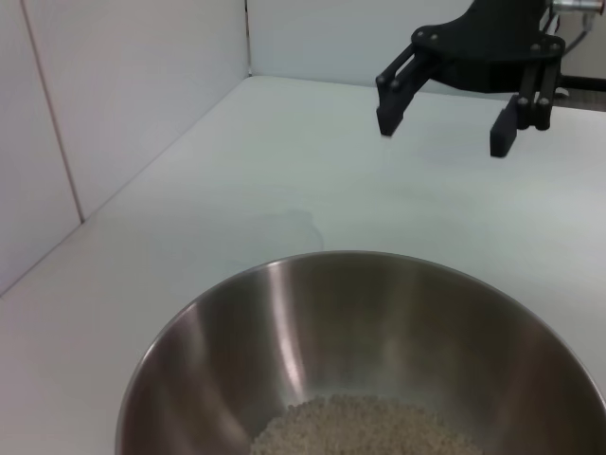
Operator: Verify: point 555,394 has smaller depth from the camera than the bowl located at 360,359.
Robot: Yes
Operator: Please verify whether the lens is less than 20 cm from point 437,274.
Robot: No
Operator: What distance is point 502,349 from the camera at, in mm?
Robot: 319
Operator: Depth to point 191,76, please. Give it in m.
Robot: 0.681
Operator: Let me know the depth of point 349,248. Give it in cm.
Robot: 50.4
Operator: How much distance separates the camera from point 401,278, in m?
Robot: 0.349
